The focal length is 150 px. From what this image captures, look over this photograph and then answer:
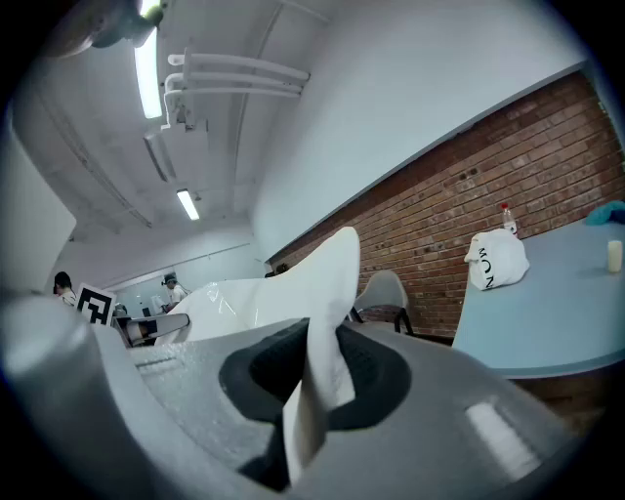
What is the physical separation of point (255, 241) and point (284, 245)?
7.326ft

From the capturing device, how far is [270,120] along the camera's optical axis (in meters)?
1.70

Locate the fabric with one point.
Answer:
(317,371)

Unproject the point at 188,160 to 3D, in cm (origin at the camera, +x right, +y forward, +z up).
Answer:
(-203.0, 175.4, 140.2)

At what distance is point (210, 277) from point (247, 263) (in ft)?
3.80

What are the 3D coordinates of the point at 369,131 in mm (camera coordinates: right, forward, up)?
(368, 808, 778)

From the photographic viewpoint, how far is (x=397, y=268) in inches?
44.29

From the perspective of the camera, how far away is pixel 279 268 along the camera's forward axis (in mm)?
3300

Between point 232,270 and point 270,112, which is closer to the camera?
point 270,112

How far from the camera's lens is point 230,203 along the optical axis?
356.8cm

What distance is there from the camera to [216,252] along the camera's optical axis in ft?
12.50

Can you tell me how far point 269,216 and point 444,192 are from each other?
8.726ft

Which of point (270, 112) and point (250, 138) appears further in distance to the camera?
point (250, 138)

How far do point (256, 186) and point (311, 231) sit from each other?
6.026 feet

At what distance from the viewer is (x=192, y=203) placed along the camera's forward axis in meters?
2.68

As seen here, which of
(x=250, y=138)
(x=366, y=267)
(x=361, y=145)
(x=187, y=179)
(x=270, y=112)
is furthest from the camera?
(x=187, y=179)

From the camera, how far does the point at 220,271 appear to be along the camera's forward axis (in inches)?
149.72

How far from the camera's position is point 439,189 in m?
0.72
